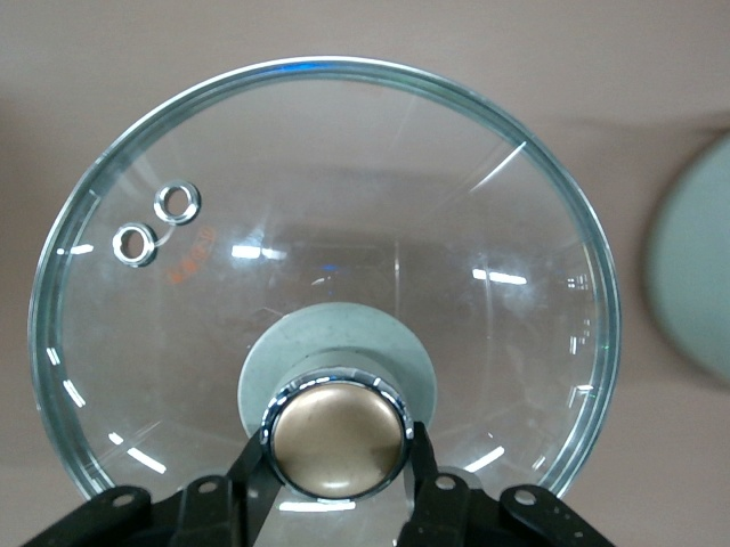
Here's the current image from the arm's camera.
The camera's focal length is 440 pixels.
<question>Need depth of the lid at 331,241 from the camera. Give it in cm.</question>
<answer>35.9</answer>
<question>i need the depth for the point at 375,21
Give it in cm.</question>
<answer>37.0</answer>
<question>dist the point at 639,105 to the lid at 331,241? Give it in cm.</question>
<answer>29.2</answer>
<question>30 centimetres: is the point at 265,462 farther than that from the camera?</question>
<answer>no</answer>
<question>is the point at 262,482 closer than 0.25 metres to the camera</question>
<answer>yes</answer>
